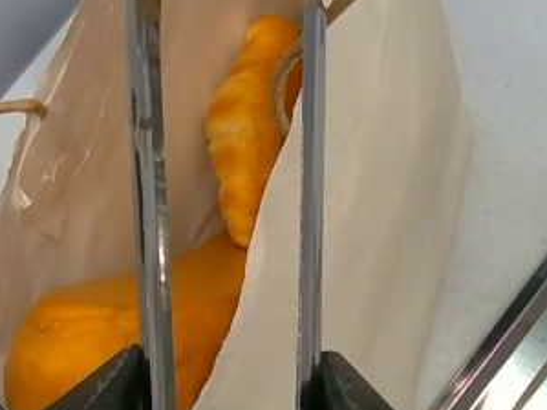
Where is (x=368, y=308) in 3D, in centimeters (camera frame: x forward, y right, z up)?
(33.2, 4.4, -4.8)

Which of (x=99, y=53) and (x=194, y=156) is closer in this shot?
(x=99, y=53)

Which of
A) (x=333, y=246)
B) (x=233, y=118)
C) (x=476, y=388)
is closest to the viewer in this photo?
(x=333, y=246)

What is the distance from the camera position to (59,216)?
0.881 feet

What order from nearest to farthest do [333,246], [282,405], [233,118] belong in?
1. [282,405]
2. [333,246]
3. [233,118]

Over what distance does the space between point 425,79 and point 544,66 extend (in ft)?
0.732

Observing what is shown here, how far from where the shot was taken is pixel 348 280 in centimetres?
29.4

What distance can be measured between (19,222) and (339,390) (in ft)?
0.571

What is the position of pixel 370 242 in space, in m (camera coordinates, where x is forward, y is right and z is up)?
(0.311, 0.042, -0.017)

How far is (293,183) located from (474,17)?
1.321ft

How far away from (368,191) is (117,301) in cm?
12.4

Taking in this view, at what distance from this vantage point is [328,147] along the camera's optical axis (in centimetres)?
27.0

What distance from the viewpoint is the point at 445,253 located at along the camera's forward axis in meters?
0.497

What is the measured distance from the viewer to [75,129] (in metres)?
0.279

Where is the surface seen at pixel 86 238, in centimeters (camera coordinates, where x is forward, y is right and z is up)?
(27.4, -7.2, -1.3)

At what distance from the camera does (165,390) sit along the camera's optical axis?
136 mm

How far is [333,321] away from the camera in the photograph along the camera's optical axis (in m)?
0.287

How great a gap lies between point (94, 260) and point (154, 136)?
0.136 m

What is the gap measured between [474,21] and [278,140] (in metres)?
0.271

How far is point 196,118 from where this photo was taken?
1.300 feet

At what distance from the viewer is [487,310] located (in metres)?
0.491

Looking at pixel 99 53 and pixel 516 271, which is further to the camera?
pixel 516 271
